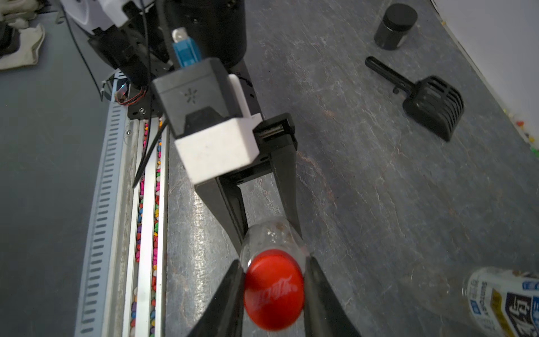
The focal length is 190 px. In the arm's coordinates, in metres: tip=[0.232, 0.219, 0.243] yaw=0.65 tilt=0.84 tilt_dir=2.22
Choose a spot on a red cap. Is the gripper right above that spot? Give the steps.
Red cap: pixel (273, 295)
Spot straight below the gripper: (272, 271)
Error right in the image ≈ 0.001 m
Error up in the image ≈ -0.008 m
Image right, in the arm's axes = (cos(yaw), sin(yaw)) = (cos(0.65), sin(0.65)) = (0.796, 0.605)
Image up, in the arm's axes = (-sin(yaw), cos(yaw)) = (-0.605, 0.796)
Move = error right · image right + error up · image up = 0.001 · (0.796, 0.605) + (-0.008) · (-0.605, 0.796) = (0.006, -0.006) m
Goal = tip + move = (0.232, 0.219) + (0.006, -0.006) = (0.238, 0.213) m
Length of the move = √(0.006² + (-0.006)²) = 0.008 m
Lined up (within 0.02 m)? 0.008 < 0.02, so yes
